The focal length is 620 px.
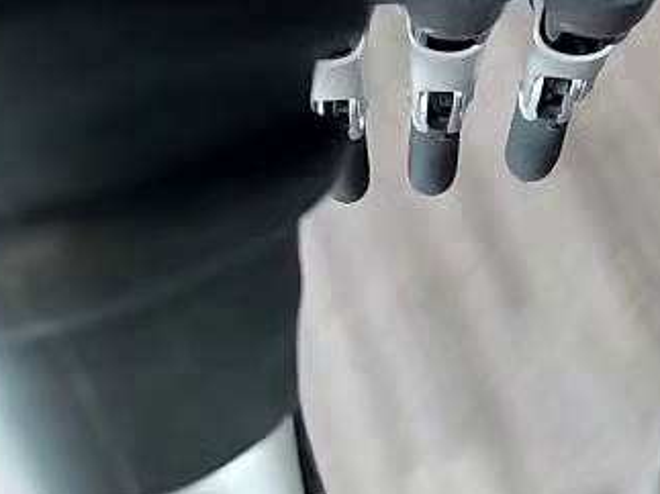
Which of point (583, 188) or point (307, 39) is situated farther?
point (583, 188)

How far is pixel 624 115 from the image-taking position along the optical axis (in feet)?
1.834

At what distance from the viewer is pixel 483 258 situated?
2.022 ft

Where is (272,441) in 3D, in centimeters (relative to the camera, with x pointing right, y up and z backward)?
(-0.7, -2.3, -7.6)

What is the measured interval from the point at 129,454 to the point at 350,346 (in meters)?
0.631

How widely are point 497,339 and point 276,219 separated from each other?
0.567 meters

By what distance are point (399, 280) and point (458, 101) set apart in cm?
50.9

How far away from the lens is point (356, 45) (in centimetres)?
12.5

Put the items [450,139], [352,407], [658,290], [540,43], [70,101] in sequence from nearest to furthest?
[70,101]
[540,43]
[450,139]
[658,290]
[352,407]

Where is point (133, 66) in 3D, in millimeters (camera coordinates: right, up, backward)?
(-16, 15, -54)

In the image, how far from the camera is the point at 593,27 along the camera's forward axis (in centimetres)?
10.9

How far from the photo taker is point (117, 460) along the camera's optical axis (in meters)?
0.064

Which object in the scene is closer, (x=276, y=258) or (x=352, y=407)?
(x=276, y=258)

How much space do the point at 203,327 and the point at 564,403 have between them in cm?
56.1

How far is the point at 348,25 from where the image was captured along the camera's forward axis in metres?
0.071

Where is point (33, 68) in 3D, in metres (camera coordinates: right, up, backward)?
(-0.023, 0.014, -0.051)

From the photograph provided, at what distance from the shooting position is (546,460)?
1.838ft

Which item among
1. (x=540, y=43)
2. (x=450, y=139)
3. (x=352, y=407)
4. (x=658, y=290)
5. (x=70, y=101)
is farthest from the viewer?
(x=352, y=407)

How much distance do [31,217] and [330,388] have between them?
660 millimetres

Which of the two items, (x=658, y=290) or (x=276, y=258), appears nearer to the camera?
(x=276, y=258)

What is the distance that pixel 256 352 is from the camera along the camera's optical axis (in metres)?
0.069

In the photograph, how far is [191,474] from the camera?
69 mm

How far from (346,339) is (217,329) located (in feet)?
2.079
